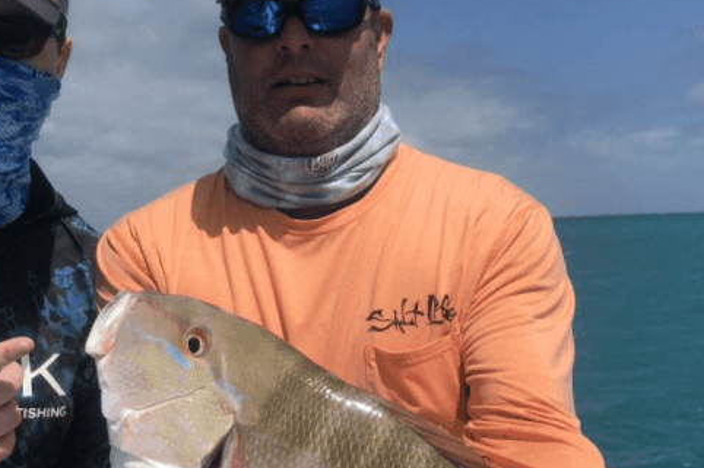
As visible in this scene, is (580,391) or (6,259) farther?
(580,391)

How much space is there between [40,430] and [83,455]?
0.24 metres

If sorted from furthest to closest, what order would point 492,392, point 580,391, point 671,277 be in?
point 671,277
point 580,391
point 492,392

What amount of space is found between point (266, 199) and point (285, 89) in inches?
11.6

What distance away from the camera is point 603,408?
769 inches

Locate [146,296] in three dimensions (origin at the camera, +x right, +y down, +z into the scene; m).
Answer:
(-0.45, 0.13, 1.86)

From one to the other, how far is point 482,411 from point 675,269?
57533 millimetres

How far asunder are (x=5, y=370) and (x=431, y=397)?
101cm

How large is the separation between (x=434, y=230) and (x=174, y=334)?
0.73m

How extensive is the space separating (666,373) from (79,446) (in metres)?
23.1

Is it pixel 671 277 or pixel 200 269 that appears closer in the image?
pixel 200 269

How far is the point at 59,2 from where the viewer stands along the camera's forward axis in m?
2.21

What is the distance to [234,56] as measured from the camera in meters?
2.36

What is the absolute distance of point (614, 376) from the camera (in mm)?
23067

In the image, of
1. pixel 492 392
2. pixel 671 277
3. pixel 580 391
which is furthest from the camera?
pixel 671 277

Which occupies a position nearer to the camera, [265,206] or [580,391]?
[265,206]

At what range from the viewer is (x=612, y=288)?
4451cm

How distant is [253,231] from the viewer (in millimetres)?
2264

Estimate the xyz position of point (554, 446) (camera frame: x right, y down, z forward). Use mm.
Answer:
(454, 482, 1994)

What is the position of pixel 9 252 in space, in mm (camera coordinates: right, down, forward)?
(-895, 47, 2215)

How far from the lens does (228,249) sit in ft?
7.37

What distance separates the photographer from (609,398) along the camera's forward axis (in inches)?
808

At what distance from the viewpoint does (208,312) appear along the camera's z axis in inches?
74.5
